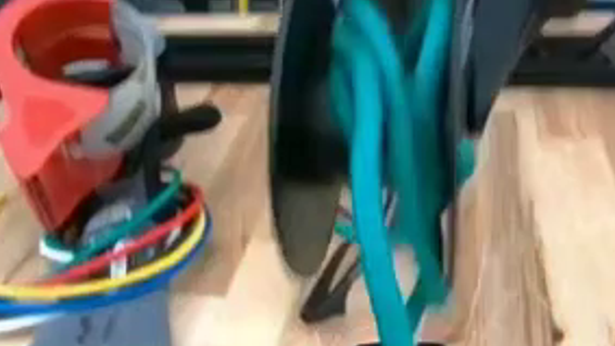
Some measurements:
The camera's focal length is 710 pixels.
depth of the surface at (533,325) (meters) = 0.337
camera-to-surface at (570,225) distance (meters) = 0.407
the surface at (187,31)/the surface at (366,323) farther from lens = surface at (187,31)
